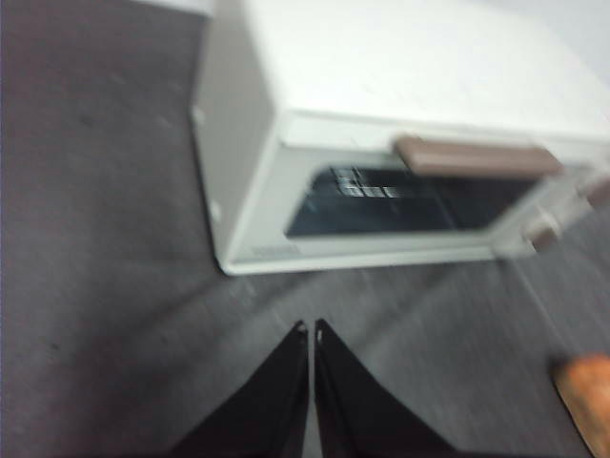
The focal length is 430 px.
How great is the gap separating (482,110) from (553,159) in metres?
0.068

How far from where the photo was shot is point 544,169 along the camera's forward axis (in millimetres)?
307

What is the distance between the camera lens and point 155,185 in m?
0.427

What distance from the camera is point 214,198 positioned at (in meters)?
0.367

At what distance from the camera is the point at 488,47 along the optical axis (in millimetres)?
382

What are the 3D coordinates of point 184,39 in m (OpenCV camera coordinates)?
(-0.175, -0.261, 0.598)

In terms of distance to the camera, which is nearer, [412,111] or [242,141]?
[412,111]

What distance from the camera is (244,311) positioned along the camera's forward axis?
37.4cm

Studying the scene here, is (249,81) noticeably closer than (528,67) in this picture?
Yes

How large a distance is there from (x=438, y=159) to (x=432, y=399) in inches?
8.89

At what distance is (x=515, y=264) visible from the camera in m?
0.539

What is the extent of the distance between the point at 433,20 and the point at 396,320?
0.276 meters

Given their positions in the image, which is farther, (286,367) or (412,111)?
(412,111)

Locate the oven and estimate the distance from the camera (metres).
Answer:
(401,143), 0.273 metres

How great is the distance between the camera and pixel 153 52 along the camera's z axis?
55.7cm

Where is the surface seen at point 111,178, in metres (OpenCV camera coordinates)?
(-0.192, -0.048, 0.415)

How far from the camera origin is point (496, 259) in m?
0.533

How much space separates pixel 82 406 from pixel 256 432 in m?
0.278
